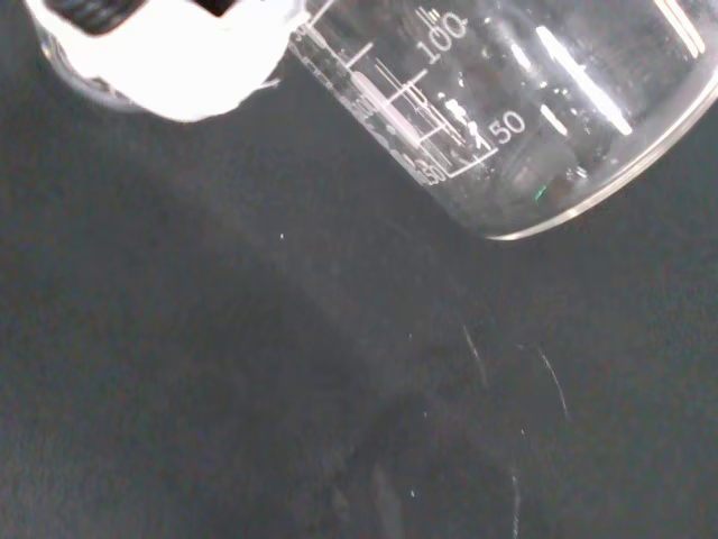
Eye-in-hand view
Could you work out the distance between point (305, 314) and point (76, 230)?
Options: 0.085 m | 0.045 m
0.085 m
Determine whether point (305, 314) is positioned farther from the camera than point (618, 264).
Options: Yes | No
No
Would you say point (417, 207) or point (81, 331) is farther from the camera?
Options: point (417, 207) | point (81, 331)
point (417, 207)
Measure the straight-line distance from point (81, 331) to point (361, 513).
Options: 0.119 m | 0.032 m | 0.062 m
0.119 m
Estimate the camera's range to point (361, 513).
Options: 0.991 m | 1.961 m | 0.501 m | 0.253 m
0.253 m
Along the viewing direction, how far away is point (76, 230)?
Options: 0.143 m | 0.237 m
0.237 m
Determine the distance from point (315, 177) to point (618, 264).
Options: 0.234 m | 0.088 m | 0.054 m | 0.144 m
0.144 m
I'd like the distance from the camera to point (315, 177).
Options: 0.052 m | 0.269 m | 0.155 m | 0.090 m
0.269 m
